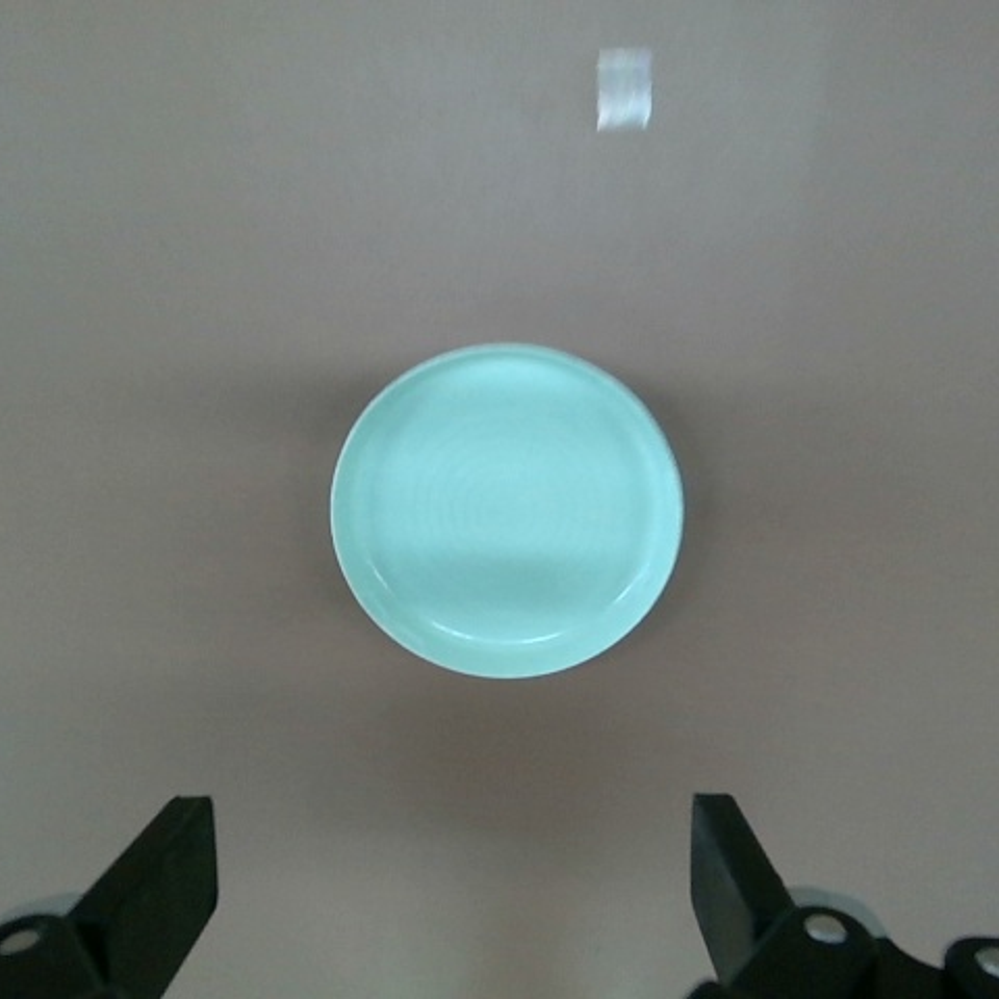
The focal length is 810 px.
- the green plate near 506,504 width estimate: 0.184 m
